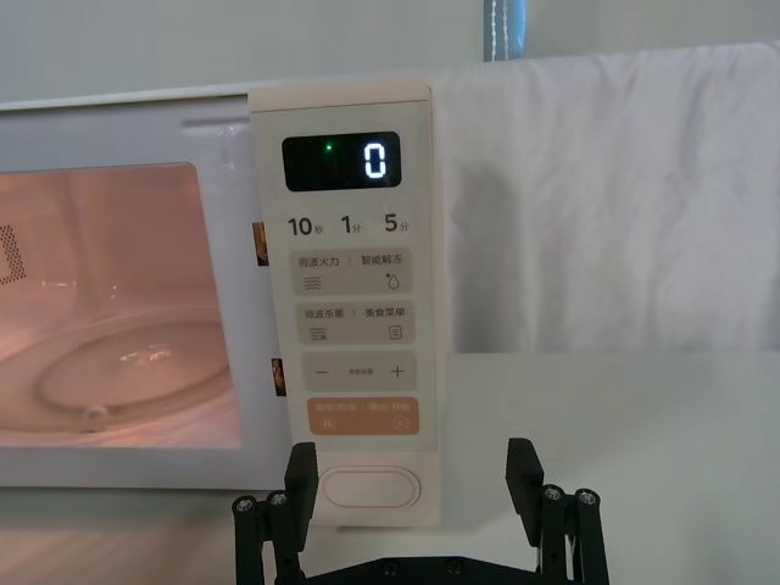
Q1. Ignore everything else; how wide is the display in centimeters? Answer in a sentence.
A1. Side to side, the width of the display is about 2.4 centimeters.

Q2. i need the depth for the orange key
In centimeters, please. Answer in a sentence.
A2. Seen from the camera, the orange key lies at a depth of 25.5 centimeters.

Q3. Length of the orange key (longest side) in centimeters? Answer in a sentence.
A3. The maximum extent of the orange key is roughly 5.9 centimeters.

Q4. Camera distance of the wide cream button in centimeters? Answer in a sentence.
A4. The camera is separated from the wide cream button by 27.0 centimeters.

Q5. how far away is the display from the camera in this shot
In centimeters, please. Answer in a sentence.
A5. The range from the camera to the display is 21.4 centimeters.

